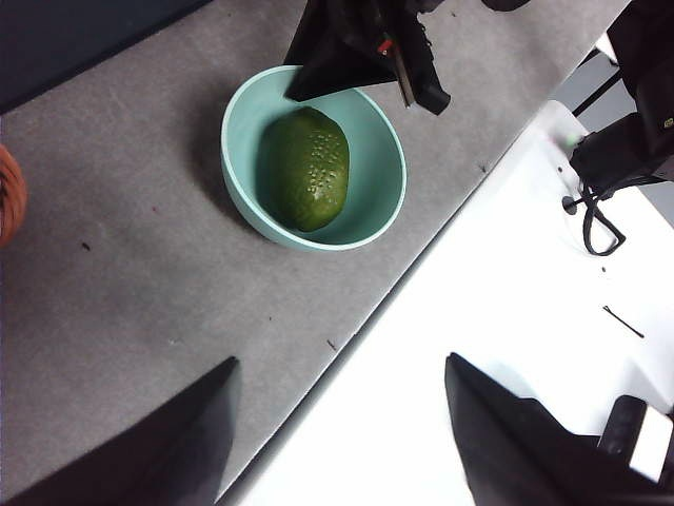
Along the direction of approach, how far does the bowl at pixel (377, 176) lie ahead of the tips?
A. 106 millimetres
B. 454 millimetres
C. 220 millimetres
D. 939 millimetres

C

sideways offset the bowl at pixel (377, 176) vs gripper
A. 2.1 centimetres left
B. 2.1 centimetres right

B

